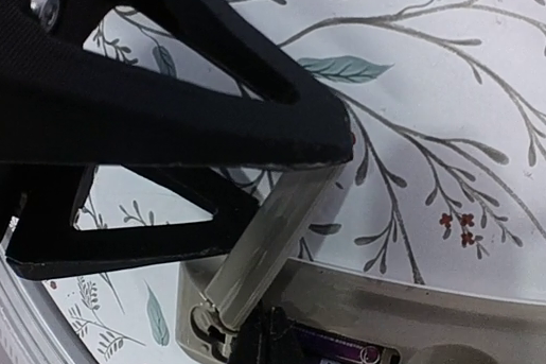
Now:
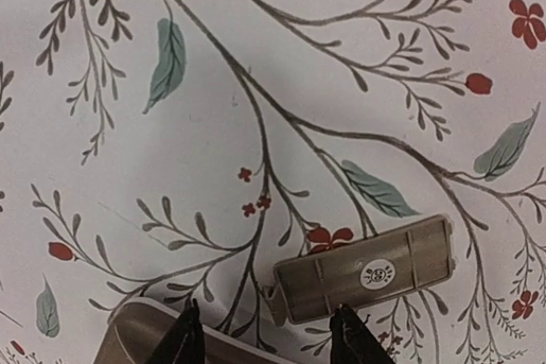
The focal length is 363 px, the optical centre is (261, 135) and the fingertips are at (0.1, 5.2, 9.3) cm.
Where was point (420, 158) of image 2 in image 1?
[358, 20]
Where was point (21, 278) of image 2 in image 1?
[132, 293]
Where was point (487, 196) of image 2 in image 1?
[452, 12]
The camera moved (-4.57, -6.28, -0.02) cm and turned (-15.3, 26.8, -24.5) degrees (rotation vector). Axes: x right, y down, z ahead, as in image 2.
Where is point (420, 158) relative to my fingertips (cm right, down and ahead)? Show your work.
Same point in image 1: (358, 20)
Lens distortion: large, but it mostly cancels out here
Without the rotation = (358, 20) rotated by (15.3, -26.8, 24.5) degrees = (254, -70)
Shift in y = -70 - 158 = -228 px
Pixels from centre = -70 - 135 = -205 px
Depth = (focal length * move down - pixels from centre * move ahead) / shift = (363 * (-6.28) - (-205) * (-0.02)) / (-228) = (-2279.64 - 4.1) / (-228) = -2283.74 / (-228) = 10.0 cm
Right of the camera ≈ 4.7 cm
Down from the camera ≈ 0.7 cm
From the fingertips = (right, down, depth) - fingertips = (4.7, 0.7, 10.0) - (0.1, 5.2, 9.3) = (4.6, -4.5, 0.7) cm
Between the fingers? no
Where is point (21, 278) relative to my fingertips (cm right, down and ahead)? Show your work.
Same point in image 1: (132, 293)
Lens distortion: too large to triangulate
Depth ≈ 11.3 cm
Right of the camera ≈ -9.4 cm
Down from the camera ≈ 5.6 cm
From the fingertips = (right, down, depth) - fingertips = (-9.4, 5.6, 11.3) - (0.1, 5.2, 9.3) = (-9.5, 0.4, 2.0) cm
Between the fingers? no
